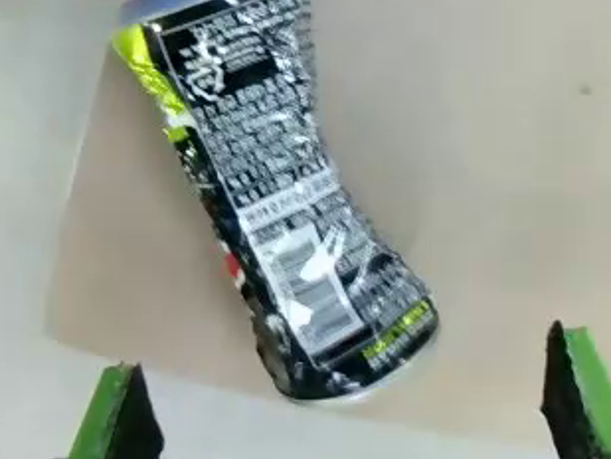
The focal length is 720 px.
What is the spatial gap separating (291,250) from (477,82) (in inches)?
3.33

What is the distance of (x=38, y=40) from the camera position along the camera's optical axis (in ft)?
3.308

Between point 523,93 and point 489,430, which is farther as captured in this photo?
point 489,430

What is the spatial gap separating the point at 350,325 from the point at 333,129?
0.208ft

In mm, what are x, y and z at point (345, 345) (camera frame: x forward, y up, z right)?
(179, -29, 10)

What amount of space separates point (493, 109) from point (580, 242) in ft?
0.191

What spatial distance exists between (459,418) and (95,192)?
149mm

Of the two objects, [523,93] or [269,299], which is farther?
[523,93]

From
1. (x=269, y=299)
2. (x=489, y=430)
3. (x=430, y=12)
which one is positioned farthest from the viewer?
(x=489, y=430)

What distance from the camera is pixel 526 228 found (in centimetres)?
23.0

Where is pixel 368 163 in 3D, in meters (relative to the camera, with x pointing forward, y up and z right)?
(0.217, 0.020, 0.019)

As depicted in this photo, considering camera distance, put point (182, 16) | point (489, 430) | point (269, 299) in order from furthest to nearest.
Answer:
point (489, 430) → point (269, 299) → point (182, 16)

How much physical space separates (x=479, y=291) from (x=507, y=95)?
2.59 inches

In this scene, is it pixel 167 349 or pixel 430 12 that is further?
pixel 167 349

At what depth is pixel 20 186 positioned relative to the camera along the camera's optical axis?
1.073m

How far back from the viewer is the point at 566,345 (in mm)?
133

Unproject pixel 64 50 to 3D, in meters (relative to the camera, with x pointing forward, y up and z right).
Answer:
(1.018, 0.266, -0.366)

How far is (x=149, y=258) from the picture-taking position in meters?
0.216

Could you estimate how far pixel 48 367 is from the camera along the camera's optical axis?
1176mm

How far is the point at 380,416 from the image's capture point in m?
0.246

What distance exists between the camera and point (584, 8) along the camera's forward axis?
8.25 inches

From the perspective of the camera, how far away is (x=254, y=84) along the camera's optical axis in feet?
0.525

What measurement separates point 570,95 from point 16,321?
1.107m
